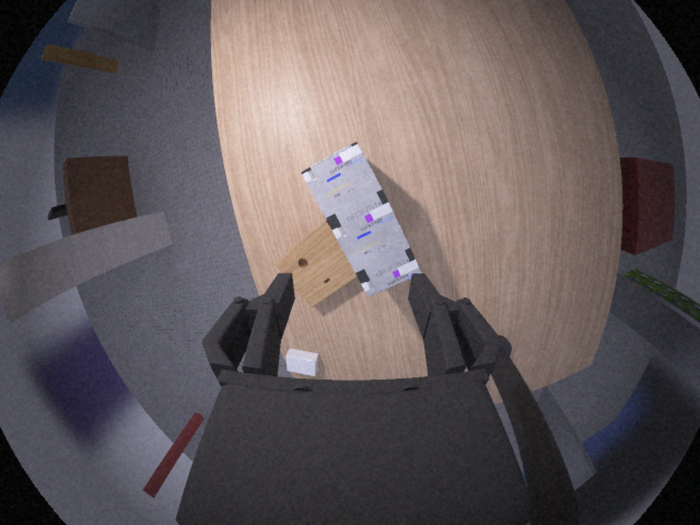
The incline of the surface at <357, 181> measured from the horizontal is 0 degrees.
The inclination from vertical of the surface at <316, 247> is 90 degrees.
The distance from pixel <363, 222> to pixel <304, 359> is 0.33 m.
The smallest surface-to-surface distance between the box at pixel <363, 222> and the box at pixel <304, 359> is 0.23 m.
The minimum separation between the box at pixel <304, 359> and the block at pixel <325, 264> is 0.13 m.
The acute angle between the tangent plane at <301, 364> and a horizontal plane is 1 degree.
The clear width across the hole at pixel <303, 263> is 0.02 m.
